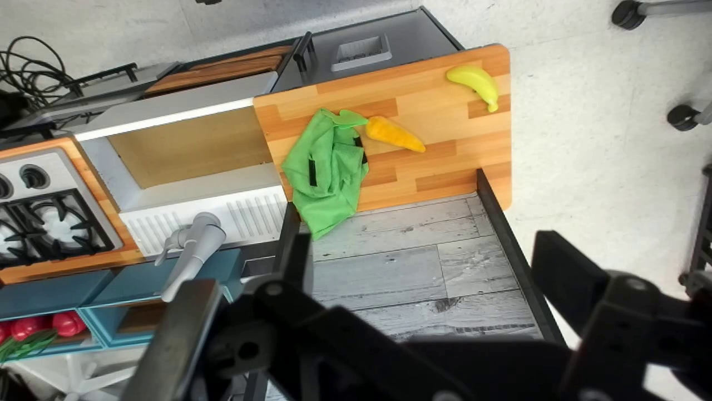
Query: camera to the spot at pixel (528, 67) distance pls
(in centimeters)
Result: 115.3 cm
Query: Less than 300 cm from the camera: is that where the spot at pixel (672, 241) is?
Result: yep
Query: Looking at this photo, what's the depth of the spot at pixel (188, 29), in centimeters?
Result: 110.1 cm
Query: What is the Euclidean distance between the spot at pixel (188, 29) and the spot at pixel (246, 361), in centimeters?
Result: 118.6 cm
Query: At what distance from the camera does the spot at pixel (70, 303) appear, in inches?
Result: 27.0 in
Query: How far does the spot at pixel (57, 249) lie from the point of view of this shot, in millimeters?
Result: 768 mm
